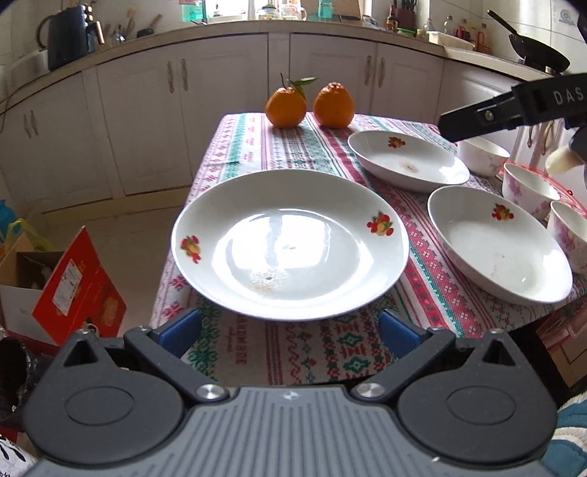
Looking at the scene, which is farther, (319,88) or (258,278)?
(319,88)

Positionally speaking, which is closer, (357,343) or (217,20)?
(357,343)

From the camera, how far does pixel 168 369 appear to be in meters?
0.067

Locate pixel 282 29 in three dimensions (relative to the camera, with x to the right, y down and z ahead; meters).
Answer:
(-0.032, -0.833, 0.804)

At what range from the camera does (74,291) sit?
0.533 meters

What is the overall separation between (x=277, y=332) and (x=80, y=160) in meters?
1.376

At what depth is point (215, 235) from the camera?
228mm

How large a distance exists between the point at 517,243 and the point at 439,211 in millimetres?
116

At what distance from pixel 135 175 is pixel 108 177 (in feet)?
0.495

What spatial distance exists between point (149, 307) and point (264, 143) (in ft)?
2.375

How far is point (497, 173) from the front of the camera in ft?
1.218

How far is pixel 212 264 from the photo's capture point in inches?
8.01

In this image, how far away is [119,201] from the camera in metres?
1.178

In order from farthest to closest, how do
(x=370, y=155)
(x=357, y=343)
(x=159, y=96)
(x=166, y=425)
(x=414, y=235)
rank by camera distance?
(x=159, y=96), (x=370, y=155), (x=414, y=235), (x=357, y=343), (x=166, y=425)

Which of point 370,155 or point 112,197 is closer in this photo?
point 370,155

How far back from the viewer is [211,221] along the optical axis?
0.233m

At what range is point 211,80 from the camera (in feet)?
3.013

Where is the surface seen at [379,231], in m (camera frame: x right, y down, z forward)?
(0.075, -0.013, 0.225)

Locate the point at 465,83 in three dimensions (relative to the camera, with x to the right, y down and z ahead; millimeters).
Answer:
(764, -718, 859)

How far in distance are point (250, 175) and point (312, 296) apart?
5.55 inches

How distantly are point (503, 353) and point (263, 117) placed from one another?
59.3cm

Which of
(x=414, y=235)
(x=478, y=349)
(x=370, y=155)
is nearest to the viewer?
(x=478, y=349)

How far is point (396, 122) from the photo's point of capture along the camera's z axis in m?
0.593
